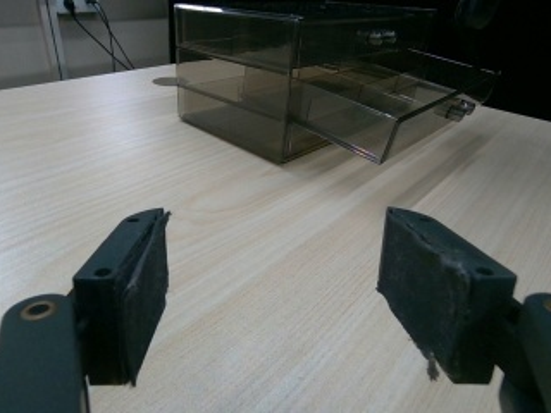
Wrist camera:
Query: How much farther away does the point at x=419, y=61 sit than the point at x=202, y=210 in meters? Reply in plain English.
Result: It's 0.172 m farther away.
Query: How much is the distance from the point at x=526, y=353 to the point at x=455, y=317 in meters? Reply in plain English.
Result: Roughly 0.013 m in a straight line.
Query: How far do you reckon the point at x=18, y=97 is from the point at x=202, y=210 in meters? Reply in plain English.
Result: They're about 0.302 m apart.
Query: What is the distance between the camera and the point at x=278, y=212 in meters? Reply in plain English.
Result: Close to 0.242 m.
